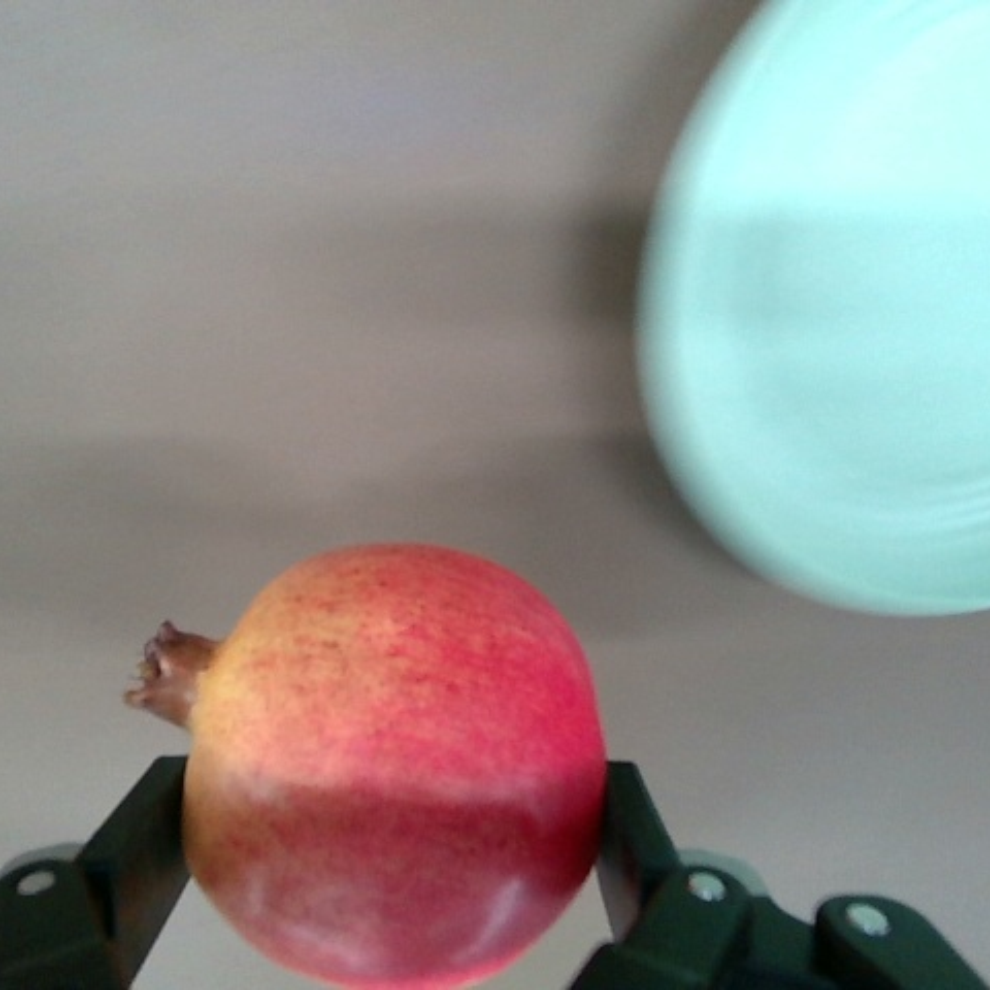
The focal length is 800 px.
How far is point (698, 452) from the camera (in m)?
0.252
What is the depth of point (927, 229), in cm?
24.1
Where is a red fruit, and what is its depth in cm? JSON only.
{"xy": [397, 778], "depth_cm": 11.2}
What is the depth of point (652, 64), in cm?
22.1
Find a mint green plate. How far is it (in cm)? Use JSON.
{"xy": [873, 335], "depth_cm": 25.4}
